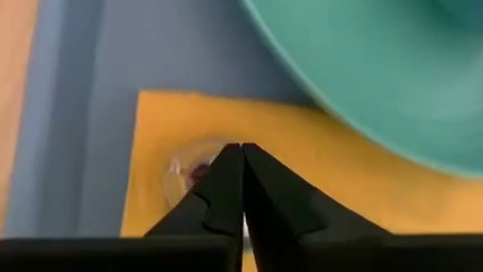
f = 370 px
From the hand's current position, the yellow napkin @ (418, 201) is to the right.
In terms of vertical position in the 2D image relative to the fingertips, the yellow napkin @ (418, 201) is further down.
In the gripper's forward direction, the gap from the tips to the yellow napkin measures 4.2 cm.
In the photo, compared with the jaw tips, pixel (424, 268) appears lower.
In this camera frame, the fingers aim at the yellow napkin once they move down.
